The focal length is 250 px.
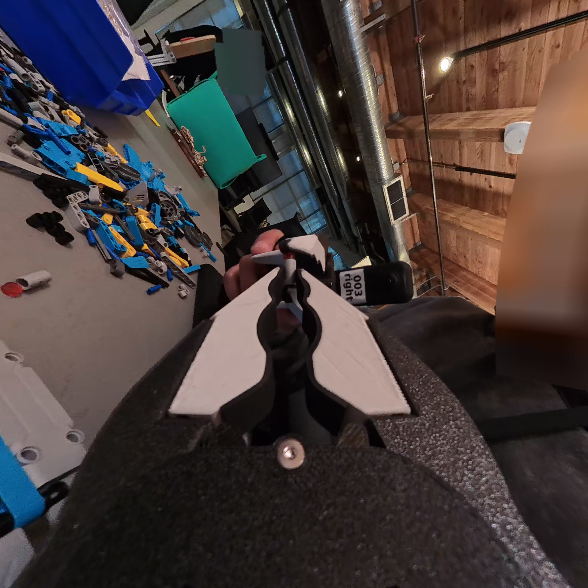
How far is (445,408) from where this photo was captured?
64 mm

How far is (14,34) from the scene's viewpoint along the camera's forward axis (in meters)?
0.266

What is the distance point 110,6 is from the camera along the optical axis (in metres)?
0.346

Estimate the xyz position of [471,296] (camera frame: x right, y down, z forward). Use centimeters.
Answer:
(288.3, 4.7, 401.4)

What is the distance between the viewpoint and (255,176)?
327.3cm

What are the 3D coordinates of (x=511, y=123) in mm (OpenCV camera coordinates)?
(1827, -1431, 2072)

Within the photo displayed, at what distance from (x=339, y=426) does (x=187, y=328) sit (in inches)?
9.83

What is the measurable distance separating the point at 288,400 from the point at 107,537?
296mm

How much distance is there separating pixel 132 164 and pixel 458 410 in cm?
45.4

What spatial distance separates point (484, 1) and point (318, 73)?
2845 mm

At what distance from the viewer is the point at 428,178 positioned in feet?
12.687

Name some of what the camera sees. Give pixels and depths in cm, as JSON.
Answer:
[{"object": "blue bin", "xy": [73, 54], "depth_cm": 28.0}, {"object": "white label", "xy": [352, 287], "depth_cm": 28.4}]

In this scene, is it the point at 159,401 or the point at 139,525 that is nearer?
the point at 139,525

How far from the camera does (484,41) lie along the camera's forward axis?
2.320 meters

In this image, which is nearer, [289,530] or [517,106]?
[289,530]

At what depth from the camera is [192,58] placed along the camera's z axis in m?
2.213

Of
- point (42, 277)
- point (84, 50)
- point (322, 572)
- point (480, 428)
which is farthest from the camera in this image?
point (84, 50)

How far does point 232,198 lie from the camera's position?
3.265 meters
